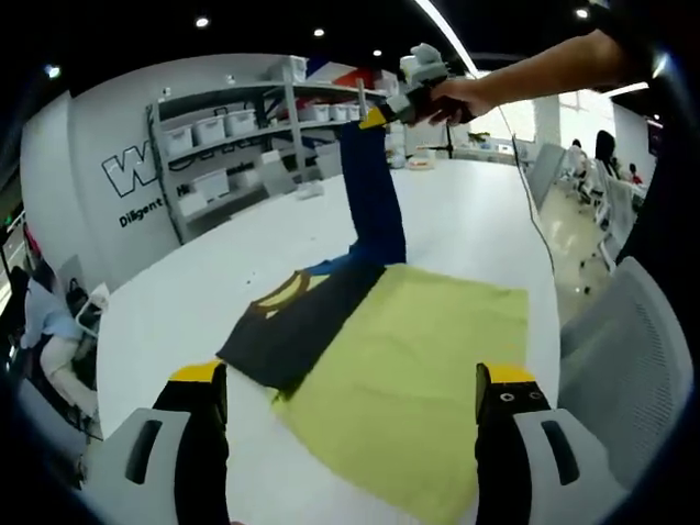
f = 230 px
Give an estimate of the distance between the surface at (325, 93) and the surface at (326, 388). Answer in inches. 148.8 in
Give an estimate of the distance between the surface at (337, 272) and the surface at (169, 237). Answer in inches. 95.0 in
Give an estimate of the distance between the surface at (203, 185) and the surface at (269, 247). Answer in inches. 72.4 in
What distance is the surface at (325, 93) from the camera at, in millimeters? 2864 mm
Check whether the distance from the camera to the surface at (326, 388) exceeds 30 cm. no
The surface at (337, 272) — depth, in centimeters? 46.1 cm
